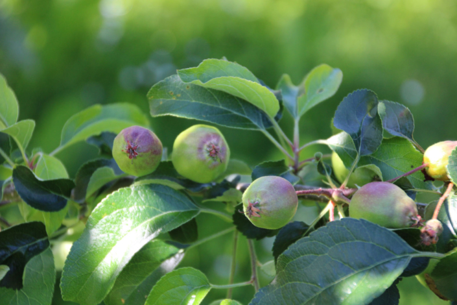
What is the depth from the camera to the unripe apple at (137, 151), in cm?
58.0
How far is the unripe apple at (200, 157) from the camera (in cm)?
59.4
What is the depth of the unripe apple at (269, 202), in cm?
53.7
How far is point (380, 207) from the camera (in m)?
0.531
